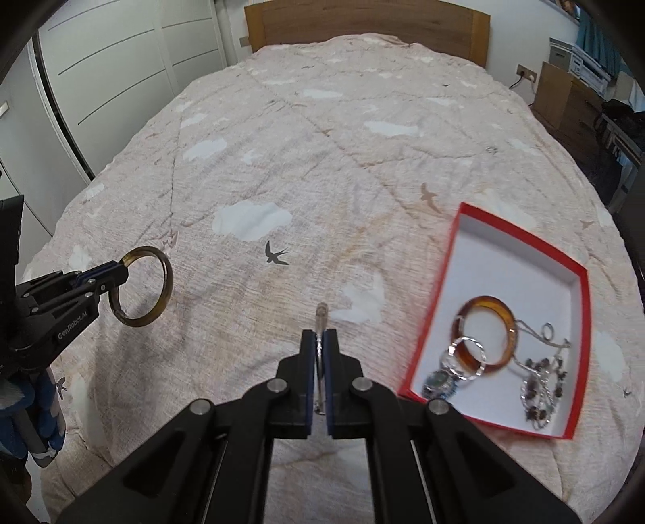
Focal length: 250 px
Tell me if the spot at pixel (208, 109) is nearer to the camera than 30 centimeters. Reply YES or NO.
NO

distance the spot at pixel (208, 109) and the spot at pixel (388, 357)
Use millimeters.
roughly 780 millimeters

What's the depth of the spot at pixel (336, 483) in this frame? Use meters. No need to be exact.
Roughly 0.14 meters.

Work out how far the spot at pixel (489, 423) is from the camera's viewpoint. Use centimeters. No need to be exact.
The spot at pixel (489, 423) sits about 13 centimeters away.

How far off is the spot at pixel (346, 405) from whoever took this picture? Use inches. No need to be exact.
Roughly 3 inches.

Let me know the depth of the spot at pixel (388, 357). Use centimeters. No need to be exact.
The depth is 19 centimeters.

